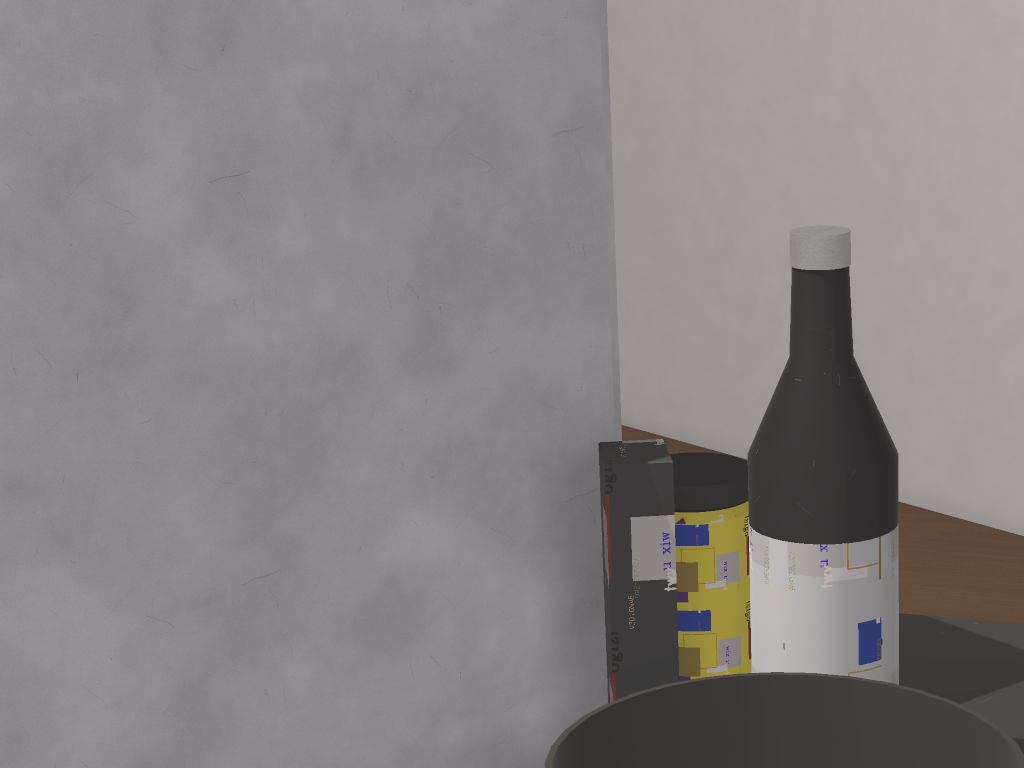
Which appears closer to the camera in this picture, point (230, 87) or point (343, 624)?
point (230, 87)

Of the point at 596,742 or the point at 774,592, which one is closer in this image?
the point at 596,742

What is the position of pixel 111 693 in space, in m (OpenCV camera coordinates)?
(-0.189, 0.146, 0.981)

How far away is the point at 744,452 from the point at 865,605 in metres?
3.581

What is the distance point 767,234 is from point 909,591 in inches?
38.96

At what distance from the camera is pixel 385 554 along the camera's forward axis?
1059 mm

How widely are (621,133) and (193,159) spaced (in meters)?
3.839

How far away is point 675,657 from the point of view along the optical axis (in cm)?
110.7

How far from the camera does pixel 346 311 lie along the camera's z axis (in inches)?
40.19

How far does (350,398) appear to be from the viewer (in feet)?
3.381

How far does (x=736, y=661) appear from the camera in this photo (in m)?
1.175

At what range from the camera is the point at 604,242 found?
1107 millimetres

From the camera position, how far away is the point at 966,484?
410.0 centimetres

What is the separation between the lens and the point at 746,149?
4.428 m

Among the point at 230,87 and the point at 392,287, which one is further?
the point at 392,287

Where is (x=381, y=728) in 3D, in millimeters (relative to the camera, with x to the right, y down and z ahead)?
(-67, 178, 1076)

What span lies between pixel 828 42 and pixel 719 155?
416mm
